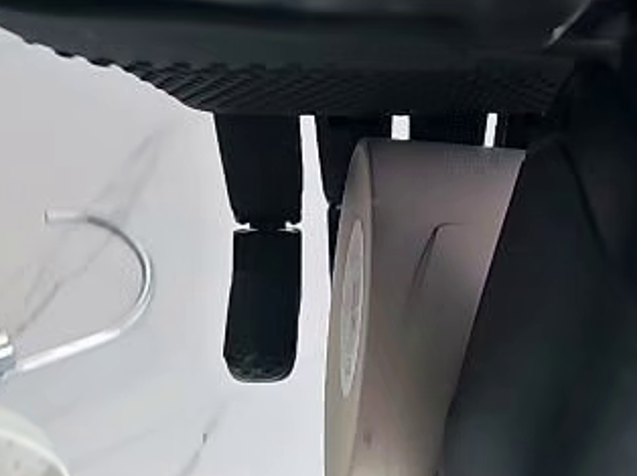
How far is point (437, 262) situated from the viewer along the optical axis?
100 mm

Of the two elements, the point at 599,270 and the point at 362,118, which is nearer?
the point at 599,270

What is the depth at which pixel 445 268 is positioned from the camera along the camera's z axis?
0.099 meters

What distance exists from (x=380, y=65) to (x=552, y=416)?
4.2 cm

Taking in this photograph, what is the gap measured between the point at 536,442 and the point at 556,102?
38mm

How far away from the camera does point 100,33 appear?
67 millimetres

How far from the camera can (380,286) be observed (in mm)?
101

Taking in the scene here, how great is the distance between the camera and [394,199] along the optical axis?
0.105m

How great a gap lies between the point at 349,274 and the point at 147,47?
0.187 ft

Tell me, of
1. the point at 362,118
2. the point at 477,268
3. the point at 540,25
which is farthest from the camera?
the point at 362,118

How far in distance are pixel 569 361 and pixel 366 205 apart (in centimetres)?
5.4

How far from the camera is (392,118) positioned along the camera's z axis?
0.432ft

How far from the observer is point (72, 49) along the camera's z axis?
0.071 meters

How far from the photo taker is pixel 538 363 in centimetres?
6.4

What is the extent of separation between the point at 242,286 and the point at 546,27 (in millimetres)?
109

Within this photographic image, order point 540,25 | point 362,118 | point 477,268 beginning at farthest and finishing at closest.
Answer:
point 362,118
point 477,268
point 540,25

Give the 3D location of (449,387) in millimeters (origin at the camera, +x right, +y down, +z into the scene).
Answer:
(21, 24, 97)

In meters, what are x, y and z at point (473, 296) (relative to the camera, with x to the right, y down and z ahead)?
(0.025, 0.010, 0.095)

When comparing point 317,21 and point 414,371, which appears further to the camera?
point 414,371

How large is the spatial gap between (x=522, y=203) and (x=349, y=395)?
53mm

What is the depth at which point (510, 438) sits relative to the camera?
2.73 inches

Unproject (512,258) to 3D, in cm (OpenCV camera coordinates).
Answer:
(2.3, 0.2, 7.0)

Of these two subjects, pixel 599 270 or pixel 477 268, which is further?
pixel 477 268
